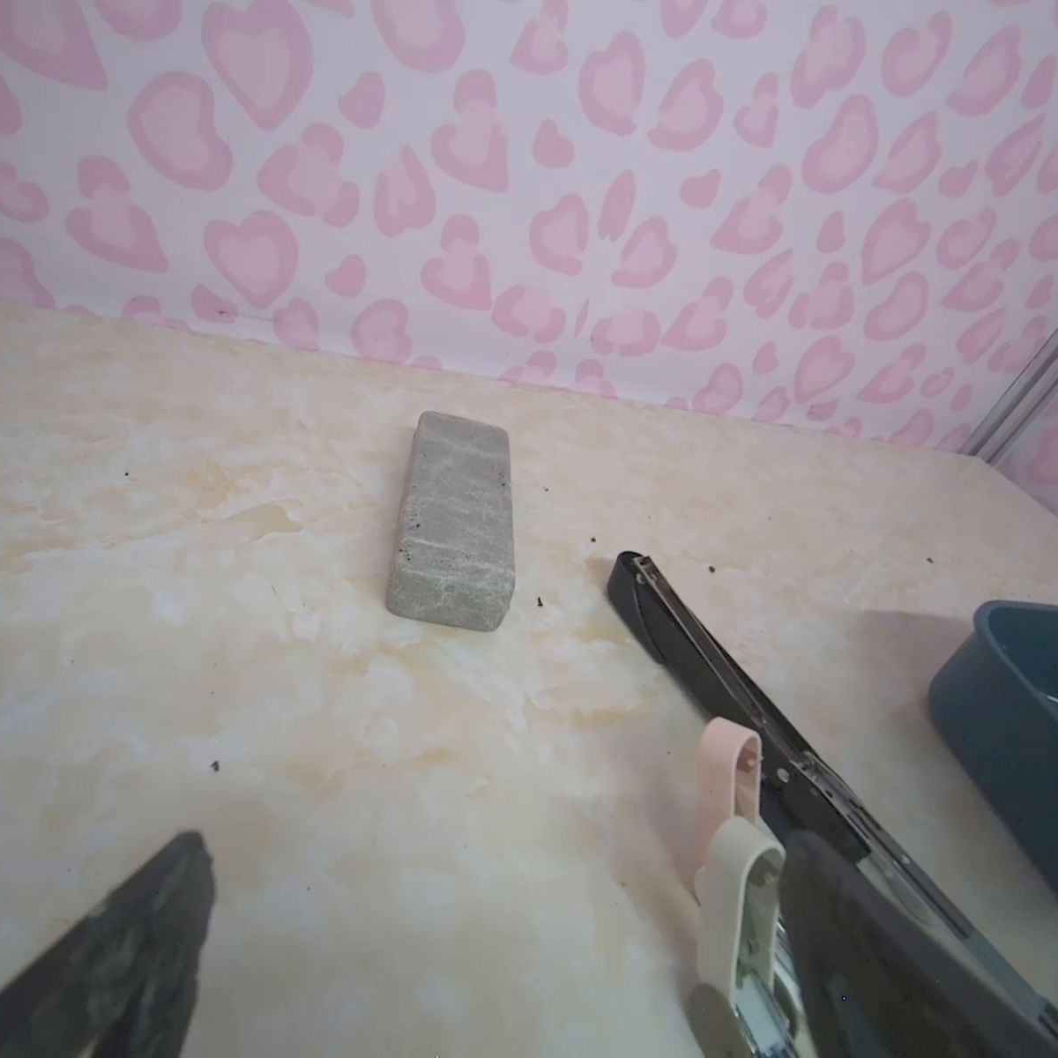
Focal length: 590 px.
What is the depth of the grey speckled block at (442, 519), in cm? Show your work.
Physical span ≈ 6.5 cm
Edges: (399, 512), (512, 531)
Span in the image = √((512 - 399)² + (531 - 512)²) = 115 px
Depth = focal length × physical span / span in the image = 590 × 6.5 / 115 = 33.3 cm
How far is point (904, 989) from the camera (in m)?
0.066
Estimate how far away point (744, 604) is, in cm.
40.9
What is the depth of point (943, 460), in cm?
71.5
